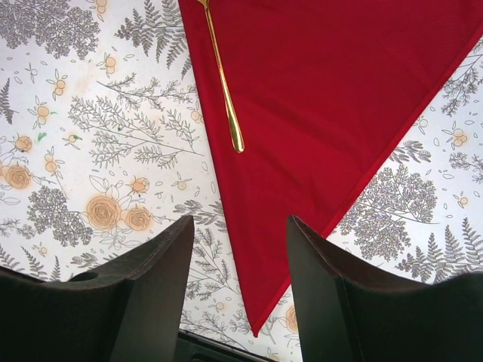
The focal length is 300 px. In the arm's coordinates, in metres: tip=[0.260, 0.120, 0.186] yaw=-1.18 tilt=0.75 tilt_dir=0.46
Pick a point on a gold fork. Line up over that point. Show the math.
Gold fork: pixel (237, 139)
Spot straight below the gripper: (252, 182)
Error right in the image ~ -0.015 m
Error up in the image ~ 0.046 m
Image right, in the arm's axes = (cos(yaw), sin(yaw)) = (cos(-1.18), sin(-1.18)) = (0.381, -0.925)
Image up, in the arm's axes = (-sin(yaw), cos(yaw)) = (0.925, 0.381)
Move = error right * image right + error up * image up = -0.015 * (0.381, -0.925) + 0.046 * (0.925, 0.381) = (0.037, 0.031) m
Target = tip + move = (0.260, 0.120) + (0.037, 0.031) = (0.297, 0.151) m
Length of the move = sqrt(0.037**2 + 0.031**2) = 0.048 m
Lined up before the move (within 0.02 m)? 0.048 >= 0.02, so no
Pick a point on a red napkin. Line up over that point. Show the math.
Red napkin: pixel (330, 79)
Spot straight below the gripper: (252, 182)
Error right in the image ~ 0.080 m
Error up in the image ~ 0.105 m
Image right, in the arm's axes = (cos(yaw), sin(yaw)) = (cos(-1.18), sin(-1.18)) = (0.381, -0.925)
Image up, in the arm's axes = (-sin(yaw), cos(yaw)) = (0.925, 0.381)
Move = error right * image right + error up * image up = 0.080 * (0.381, -0.925) + 0.105 * (0.925, 0.381) = (0.128, -0.034) m
Target = tip + move = (0.260, 0.120) + (0.128, -0.034) = (0.388, 0.086) m
Length of the move = sqrt(0.128**2 + (-0.034)**2) = 0.132 m
Lined up before the move (within 0.02 m)? 0.132 >= 0.02, so no
